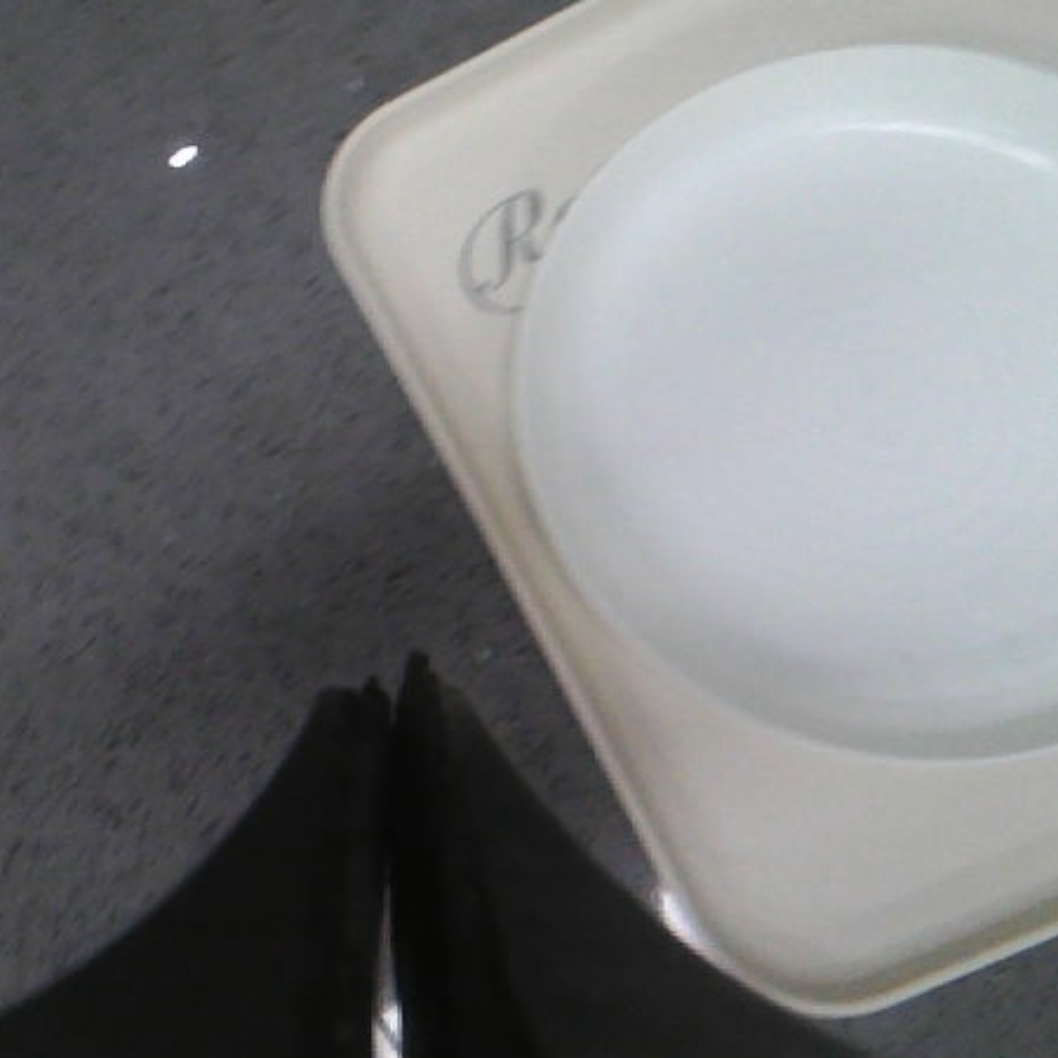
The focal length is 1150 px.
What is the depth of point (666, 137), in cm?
31.1
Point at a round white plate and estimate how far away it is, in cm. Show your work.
Pixel: (833, 358)
Edges: (831, 52), (831, 739)
Size in pixels = 739 − 52 = 687 px
Physical size ≈ 17.7 cm
Distance from the camera = focal length × physical size ÷ size in pixels = 1150 × 17.7 ÷ 687 = 29.6 cm
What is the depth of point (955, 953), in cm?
27.8
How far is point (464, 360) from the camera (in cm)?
32.5
